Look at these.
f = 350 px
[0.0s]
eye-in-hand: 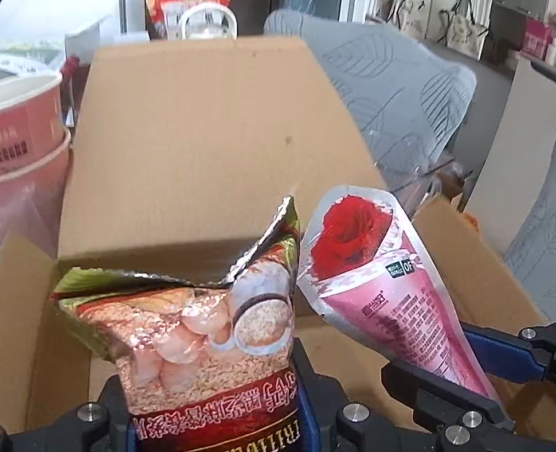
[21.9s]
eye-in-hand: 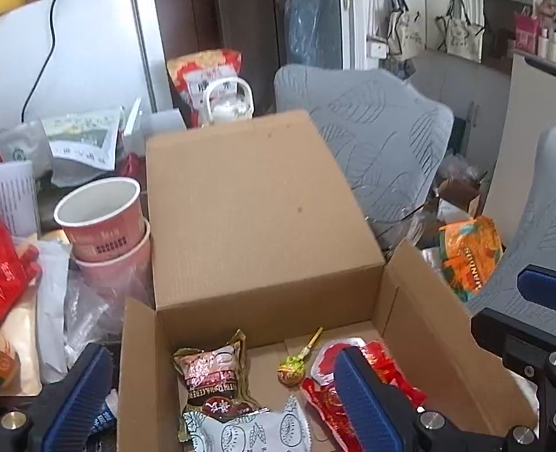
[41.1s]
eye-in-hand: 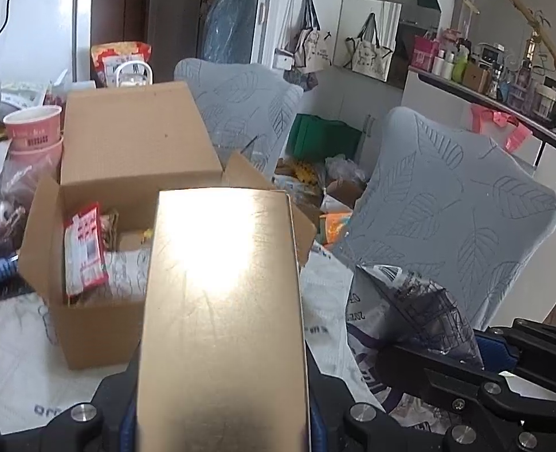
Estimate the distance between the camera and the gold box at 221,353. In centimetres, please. About 8.5 centimetres.
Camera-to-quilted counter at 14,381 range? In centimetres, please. About 23.7 centimetres.
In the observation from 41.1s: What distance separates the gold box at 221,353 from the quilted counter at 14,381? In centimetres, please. About 29.8 centimetres.
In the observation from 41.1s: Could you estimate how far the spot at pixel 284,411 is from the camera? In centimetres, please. About 7.9 centimetres.
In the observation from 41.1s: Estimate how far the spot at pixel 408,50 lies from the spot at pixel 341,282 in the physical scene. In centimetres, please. About 263.7 centimetres.
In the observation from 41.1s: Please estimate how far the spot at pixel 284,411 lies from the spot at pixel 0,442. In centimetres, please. About 7.1 centimetres.
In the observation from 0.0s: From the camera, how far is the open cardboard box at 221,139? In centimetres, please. About 24.7 centimetres.
